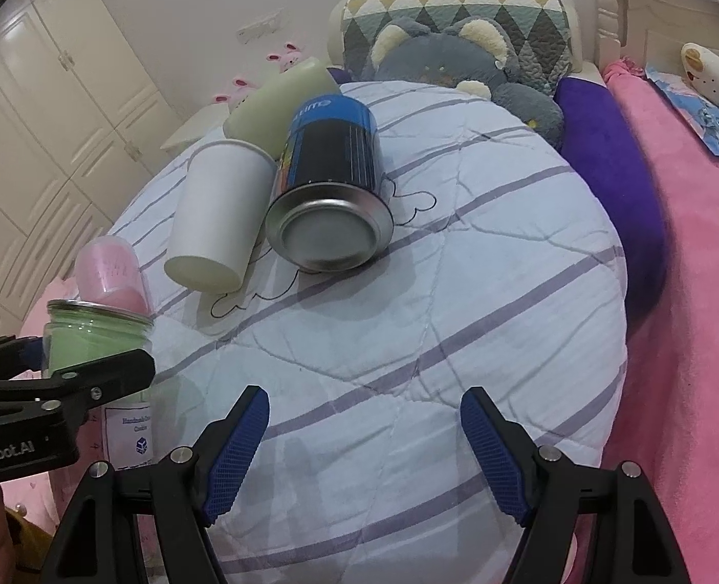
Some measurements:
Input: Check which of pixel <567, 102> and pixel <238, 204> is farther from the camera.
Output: Pixel <567, 102>.
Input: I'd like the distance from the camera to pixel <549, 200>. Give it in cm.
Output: 16.3 centimetres.
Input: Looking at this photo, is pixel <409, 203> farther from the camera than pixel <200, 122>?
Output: No.
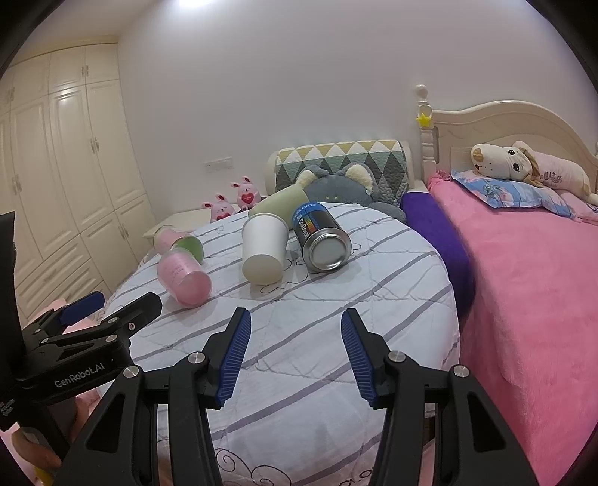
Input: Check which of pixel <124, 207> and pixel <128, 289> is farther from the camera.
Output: Pixel <124, 207>.
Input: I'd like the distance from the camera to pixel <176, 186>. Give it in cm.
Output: 165.0 centimetres.
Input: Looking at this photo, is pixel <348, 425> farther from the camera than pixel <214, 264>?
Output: No.
